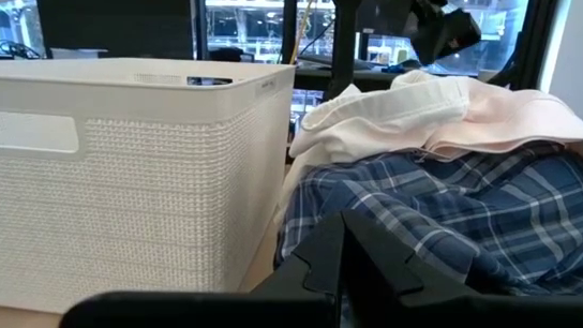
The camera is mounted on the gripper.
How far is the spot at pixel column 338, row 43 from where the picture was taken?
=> ~72.4 centimeters
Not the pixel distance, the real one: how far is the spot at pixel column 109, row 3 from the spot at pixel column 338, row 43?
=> ~285.0 centimeters
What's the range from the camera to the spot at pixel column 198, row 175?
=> ~25.8 centimeters
